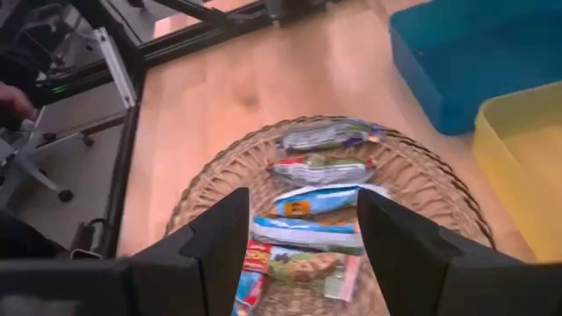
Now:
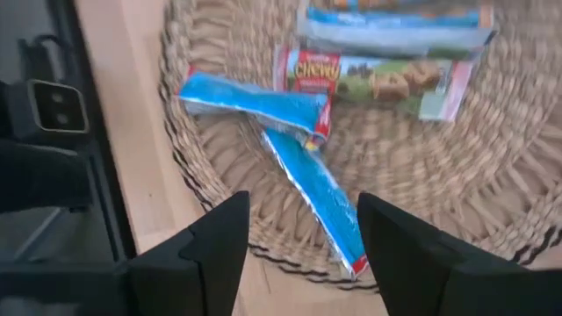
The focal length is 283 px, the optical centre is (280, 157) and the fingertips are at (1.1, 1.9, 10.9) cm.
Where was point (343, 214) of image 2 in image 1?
out of view
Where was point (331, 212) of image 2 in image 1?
out of view
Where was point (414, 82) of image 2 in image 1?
[317, 268]
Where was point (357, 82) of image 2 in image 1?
[280, 266]
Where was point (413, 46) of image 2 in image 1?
[316, 243]
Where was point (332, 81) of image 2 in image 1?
[264, 263]
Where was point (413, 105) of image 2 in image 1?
[318, 286]
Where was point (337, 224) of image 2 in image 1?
out of view
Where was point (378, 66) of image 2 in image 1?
[295, 255]
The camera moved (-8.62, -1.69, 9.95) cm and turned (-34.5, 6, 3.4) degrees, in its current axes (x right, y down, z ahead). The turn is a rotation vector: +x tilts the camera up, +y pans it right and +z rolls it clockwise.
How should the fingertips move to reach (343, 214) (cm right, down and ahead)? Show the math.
In image 1: out of view, so can't triangulate
Depth ≈ 20.8 cm
Right of the camera = (x − centre x) × depth / focal length = (343 − 280) × 20.8 / 283 = 4.6 cm
Down from the camera = (y − centre y) × depth / focal length = (214 − 157) × 20.8 / 283 = 4.2 cm
From the fingertips = (right, down, depth) − fingertips = (4.6, 4.2, 20.8) − (1.1, 1.9, 10.9) = (3.5, 2.3, 9.9) cm
Between the fingers? no
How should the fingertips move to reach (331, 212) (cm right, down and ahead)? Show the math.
In image 1: out of view, so can't triangulate
Depth ≈ 20.8 cm
Right of the camera = (x − centre x) × depth / focal length = (331 − 280) × 20.8 / 283 = 3.7 cm
Down from the camera = (y − centre y) × depth / focal length = (212 − 157) × 20.8 / 283 = 4.0 cm
From the fingertips = (right, down, depth) − fingertips = (3.7, 4.0, 20.8) − (1.1, 1.9, 10.9) = (2.6, 2.1, 9.9) cm
Between the fingers? no
